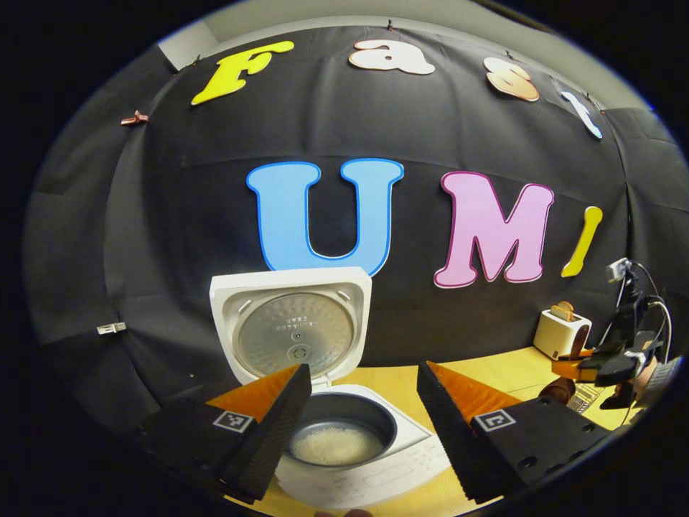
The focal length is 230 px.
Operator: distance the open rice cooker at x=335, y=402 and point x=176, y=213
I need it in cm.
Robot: roughly 63.4cm
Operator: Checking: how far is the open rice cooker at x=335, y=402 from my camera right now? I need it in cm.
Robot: roughly 35.0cm
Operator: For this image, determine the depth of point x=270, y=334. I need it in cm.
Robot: roughly 31.9cm
